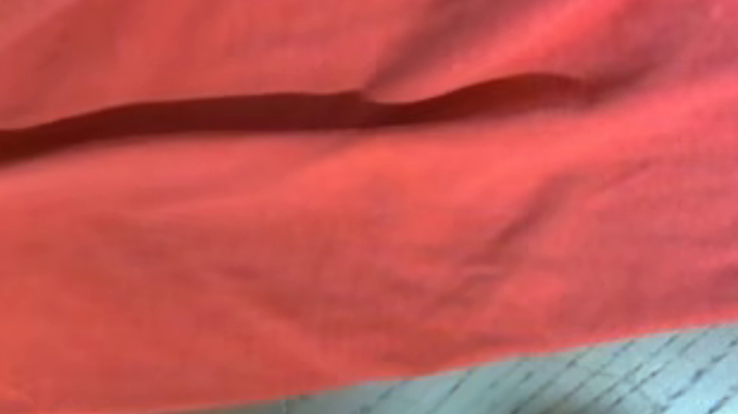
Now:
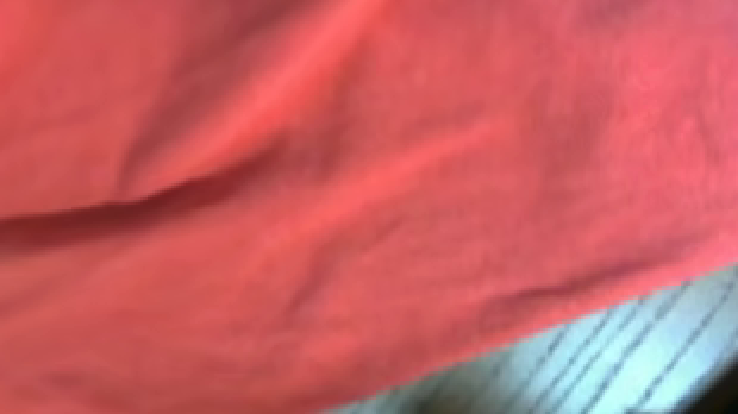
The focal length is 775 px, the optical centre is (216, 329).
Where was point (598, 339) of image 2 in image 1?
out of view
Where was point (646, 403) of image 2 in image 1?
out of view
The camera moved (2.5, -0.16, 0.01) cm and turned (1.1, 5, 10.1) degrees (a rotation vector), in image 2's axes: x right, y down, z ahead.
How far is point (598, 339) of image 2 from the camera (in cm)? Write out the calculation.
In image 1: out of view, so can't triangulate
Depth by eye ≈ 23.4 cm
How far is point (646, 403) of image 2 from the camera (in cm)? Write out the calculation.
In image 1: out of view, so can't triangulate
Depth by eye ≈ 23.8 cm
